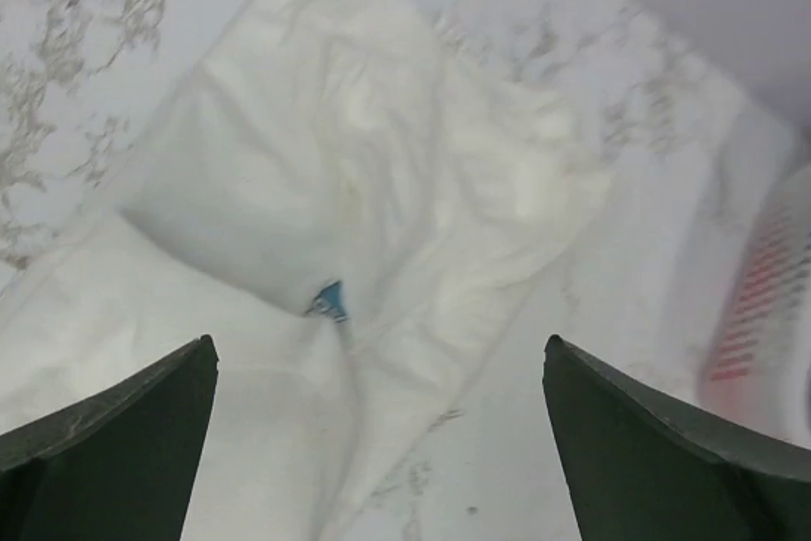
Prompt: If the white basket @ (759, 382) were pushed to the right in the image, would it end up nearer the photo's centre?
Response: No.

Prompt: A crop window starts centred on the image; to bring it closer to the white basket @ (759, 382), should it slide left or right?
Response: Right.

